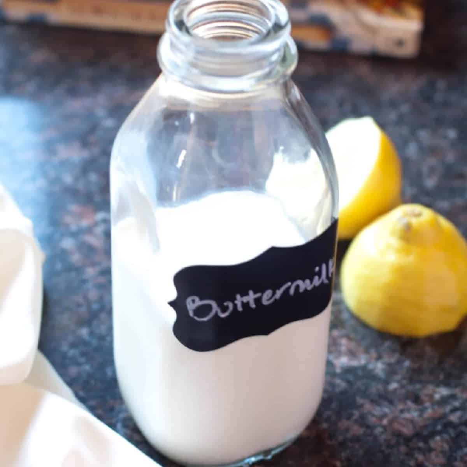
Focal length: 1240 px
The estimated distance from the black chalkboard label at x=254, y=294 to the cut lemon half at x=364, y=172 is 0.171 m.
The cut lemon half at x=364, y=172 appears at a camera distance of 0.630 m.
